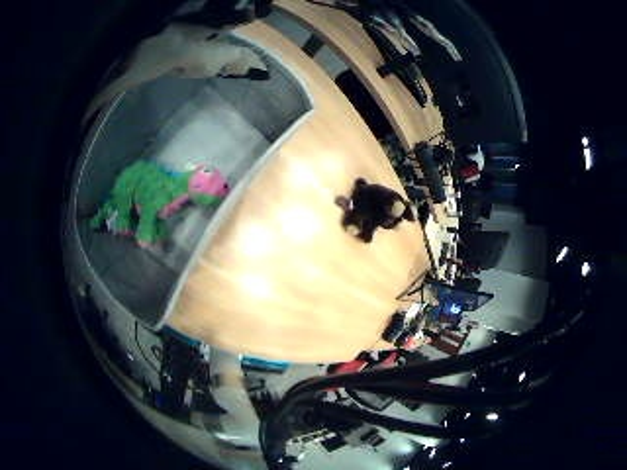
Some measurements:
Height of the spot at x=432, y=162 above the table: 12.4 centimetres
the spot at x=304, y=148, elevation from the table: 0.0 centimetres
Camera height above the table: 30.9 centimetres
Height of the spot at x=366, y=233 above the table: 3.2 centimetres
